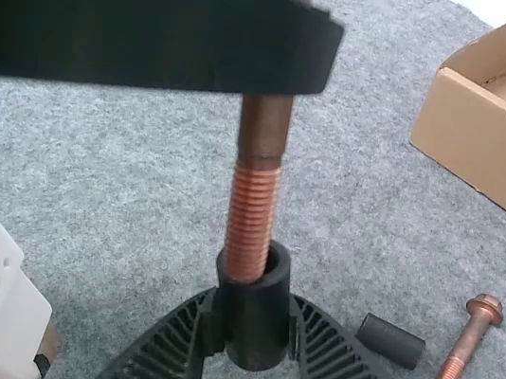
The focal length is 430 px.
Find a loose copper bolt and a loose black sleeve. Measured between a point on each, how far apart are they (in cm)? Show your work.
Loose copper bolt: pixel (462, 349), depth ≈ 23.6 cm
Loose black sleeve: pixel (391, 338), depth ≈ 22.9 cm
Difference in the image plane ≈ 4.1 cm
Depth difference = 23.6 - 22.9 = 0.7 cm
Distance = sqrt(difference in the image plane^2 + depth difference^2) = sqrt(4.1^2 + 0.7^2) = 4.2 cm
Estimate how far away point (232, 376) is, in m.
0.227
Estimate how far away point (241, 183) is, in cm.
9.4
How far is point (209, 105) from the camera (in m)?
0.350
